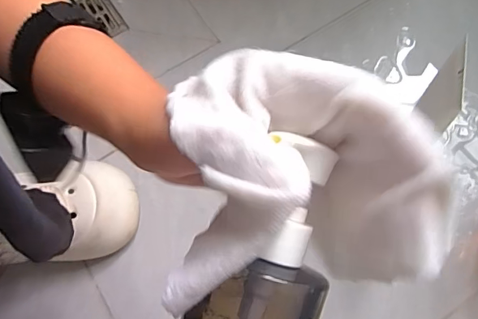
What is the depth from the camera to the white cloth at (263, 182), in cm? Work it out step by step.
Opposite edges: (173, 142), (442, 144)
Actual size parallel to the image plane ≈ 11.9 cm
Size in the image = √((442 - 173)² + (144 - 142)²) = 269 px
Focal length ≈ 420 px
Depth = focal length × actual size / size in the image = 420 × 11.9 / 269 = 18.6 cm
